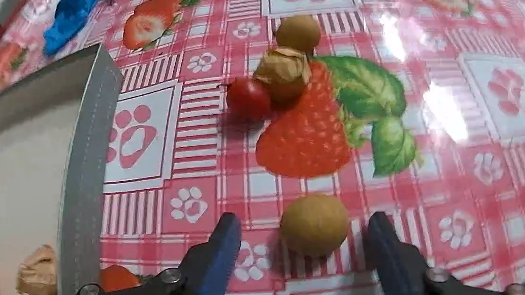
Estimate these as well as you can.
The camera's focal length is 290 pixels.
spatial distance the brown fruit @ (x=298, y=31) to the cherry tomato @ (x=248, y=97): 5 cm
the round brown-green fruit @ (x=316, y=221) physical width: 3 cm
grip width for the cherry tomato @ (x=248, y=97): 2 cm
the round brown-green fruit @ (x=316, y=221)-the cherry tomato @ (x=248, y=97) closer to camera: the round brown-green fruit
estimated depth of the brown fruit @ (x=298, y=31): 16 cm
